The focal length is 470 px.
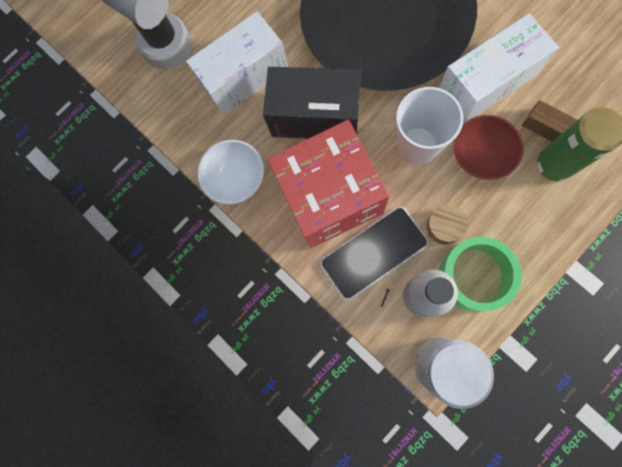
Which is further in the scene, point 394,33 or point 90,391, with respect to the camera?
point 394,33

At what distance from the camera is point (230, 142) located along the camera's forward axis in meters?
0.685

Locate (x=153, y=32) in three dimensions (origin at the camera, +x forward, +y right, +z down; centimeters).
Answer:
(67.7, -22.5, -28.8)

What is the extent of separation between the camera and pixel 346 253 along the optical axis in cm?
66.6

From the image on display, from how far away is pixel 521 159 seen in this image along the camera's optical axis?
2.139 ft

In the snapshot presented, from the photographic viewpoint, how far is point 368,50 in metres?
0.723

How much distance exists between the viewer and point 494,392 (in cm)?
126.9

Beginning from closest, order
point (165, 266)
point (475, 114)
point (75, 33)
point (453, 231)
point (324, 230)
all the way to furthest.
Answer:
point (324, 230)
point (453, 231)
point (475, 114)
point (75, 33)
point (165, 266)

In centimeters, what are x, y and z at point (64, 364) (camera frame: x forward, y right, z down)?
(68.1, -35.6, 18.9)

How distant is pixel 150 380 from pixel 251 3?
67.5 centimetres

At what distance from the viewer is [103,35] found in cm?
76.7

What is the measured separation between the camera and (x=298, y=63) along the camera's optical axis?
73.2 cm

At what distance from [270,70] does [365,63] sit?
15.7 cm

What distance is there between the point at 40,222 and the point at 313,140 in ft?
2.639

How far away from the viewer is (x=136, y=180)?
145.5 centimetres

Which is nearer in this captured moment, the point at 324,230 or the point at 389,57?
the point at 324,230

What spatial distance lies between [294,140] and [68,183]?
1055mm
